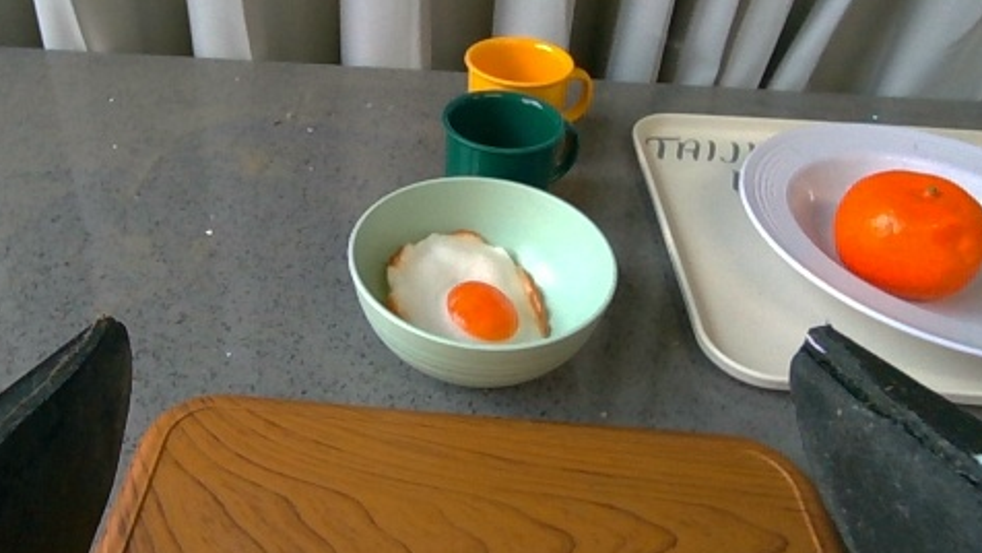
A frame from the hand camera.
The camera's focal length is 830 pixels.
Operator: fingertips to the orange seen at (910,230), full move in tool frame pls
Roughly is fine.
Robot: 10 in to the right, 7 in down, 11 in forward
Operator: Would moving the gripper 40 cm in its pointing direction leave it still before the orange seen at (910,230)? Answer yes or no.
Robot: no
